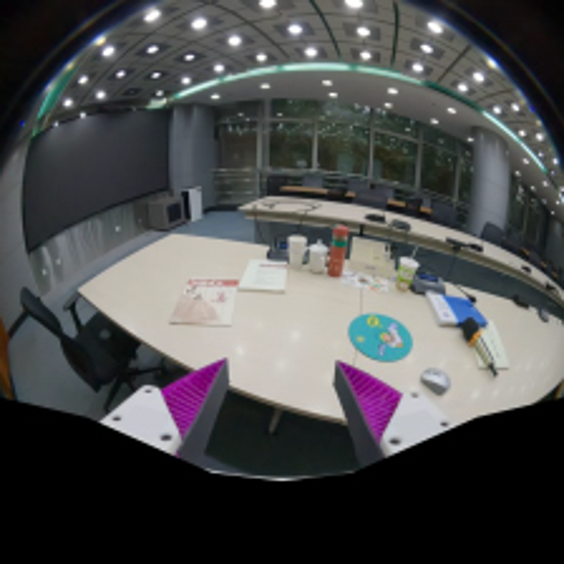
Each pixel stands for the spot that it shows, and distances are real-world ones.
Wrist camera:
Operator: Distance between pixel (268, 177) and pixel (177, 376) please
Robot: roughly 4.64 m
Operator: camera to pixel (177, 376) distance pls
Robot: The depth is 1.30 m.
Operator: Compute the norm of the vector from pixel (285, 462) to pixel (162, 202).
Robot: I get 4.46 m.
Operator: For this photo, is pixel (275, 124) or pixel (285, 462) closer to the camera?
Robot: Should be pixel (285, 462).
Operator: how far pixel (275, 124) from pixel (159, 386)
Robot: About 5.66 m apart.
